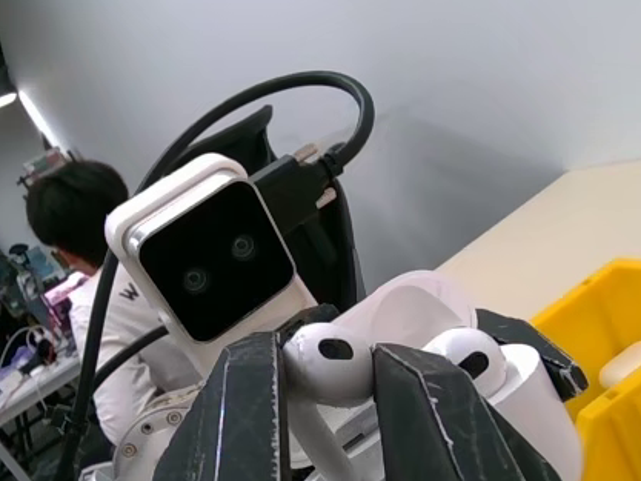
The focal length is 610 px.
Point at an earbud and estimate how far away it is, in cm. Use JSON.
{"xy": [471, 349], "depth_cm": 11.5}
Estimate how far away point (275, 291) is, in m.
0.195
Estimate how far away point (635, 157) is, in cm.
75.0
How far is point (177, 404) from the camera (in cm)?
25.0
